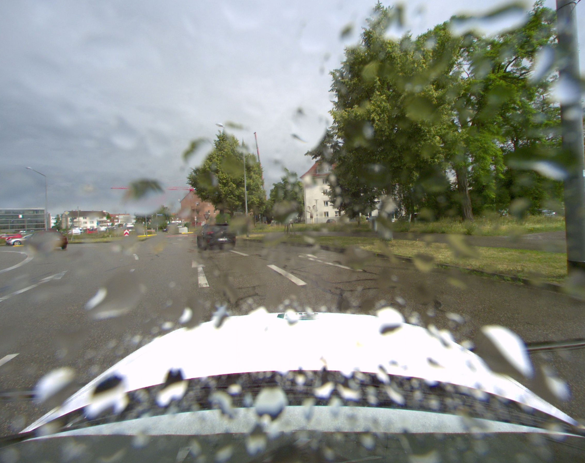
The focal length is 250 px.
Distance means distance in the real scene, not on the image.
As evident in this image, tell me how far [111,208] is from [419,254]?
32990 millimetres

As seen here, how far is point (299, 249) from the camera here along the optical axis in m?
13.3

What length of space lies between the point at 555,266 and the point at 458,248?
395 cm

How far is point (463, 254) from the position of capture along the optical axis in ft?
28.0

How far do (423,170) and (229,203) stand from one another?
2332 centimetres

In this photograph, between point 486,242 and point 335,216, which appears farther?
point 335,216

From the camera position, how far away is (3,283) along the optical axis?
747cm

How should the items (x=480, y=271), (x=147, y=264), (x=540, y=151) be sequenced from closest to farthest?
(x=480, y=271), (x=147, y=264), (x=540, y=151)

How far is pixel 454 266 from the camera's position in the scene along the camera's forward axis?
703 centimetres

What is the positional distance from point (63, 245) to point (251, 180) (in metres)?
16.3

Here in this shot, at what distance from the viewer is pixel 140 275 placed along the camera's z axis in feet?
26.0

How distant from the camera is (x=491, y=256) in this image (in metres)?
7.99

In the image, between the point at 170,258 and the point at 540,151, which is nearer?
the point at 170,258

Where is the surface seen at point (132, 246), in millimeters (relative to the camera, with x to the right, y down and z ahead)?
(-19308, 1721, 30806)

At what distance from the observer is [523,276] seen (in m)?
5.50

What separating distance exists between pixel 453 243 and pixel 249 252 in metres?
9.89

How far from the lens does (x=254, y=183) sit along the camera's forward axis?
2712 cm

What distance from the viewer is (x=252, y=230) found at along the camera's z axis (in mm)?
36159

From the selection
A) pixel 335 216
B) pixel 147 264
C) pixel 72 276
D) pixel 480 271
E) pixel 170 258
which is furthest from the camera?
pixel 335 216

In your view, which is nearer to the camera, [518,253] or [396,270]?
[396,270]

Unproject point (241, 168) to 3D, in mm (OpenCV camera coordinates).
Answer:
(-5112, -6289, 25120)

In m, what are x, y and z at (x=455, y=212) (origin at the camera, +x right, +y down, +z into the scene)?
(17.06, -2.04, 26.01)

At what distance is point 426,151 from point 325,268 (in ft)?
21.0
